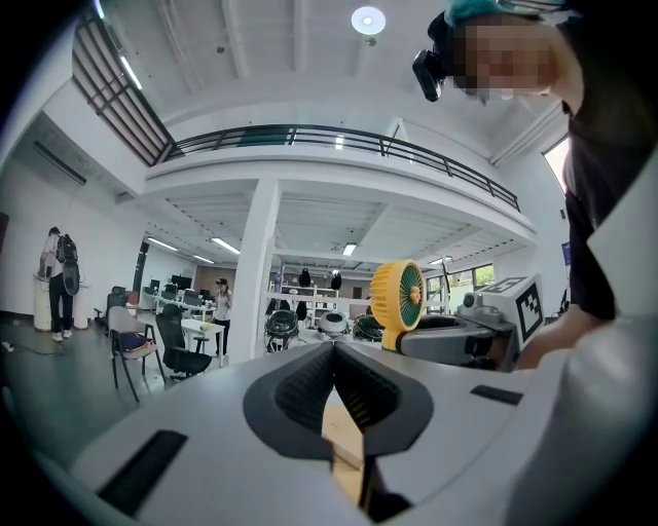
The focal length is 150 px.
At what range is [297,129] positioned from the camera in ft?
6.553

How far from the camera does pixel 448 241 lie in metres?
3.025

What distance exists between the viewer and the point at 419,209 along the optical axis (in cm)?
185.2

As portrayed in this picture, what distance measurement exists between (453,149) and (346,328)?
4.554 m

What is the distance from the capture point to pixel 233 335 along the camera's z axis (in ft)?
3.833

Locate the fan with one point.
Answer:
[399,293]

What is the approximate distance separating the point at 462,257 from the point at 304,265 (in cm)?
527.2

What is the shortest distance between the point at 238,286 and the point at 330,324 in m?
0.963

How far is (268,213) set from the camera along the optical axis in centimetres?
142.3

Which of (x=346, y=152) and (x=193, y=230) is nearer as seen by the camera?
(x=346, y=152)

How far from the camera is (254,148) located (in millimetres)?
1479

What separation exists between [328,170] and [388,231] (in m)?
1.921

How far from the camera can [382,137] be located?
6.730 feet

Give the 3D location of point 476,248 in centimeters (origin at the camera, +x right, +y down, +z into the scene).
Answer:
(410.0, -44.8, 345.5)

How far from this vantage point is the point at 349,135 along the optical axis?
81.41 inches

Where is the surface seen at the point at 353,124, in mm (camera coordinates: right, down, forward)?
(608, -3923, 3497)

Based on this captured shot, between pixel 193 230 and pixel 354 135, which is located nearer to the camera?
pixel 354 135
